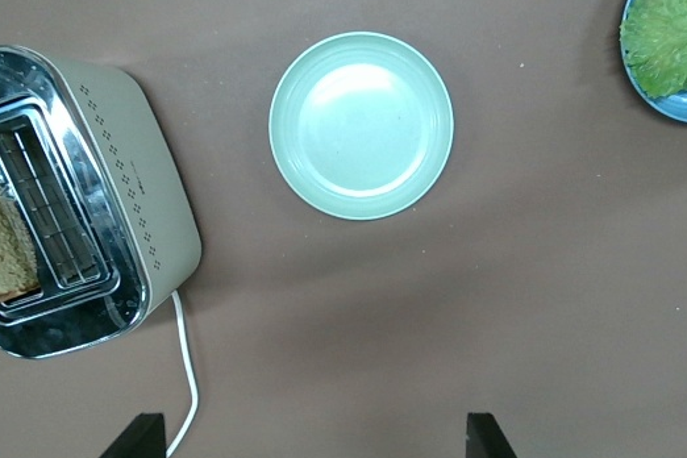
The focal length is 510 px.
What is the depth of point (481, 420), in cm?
14.2
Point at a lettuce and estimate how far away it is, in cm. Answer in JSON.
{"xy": [681, 33], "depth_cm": 51.1}
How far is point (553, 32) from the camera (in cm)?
55.5
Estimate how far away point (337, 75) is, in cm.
55.5
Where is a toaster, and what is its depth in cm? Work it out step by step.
Position in the image: (63, 133)
Edges: (6, 46), (109, 337)
Size in the image = sqrt((109 - 6)^2 + (337 - 46)^2) = 309 px
Physical size: about 24.4 cm
Depth = focal length * physical size / size in the image = 510 * 24.4 / 309 = 40.3 cm
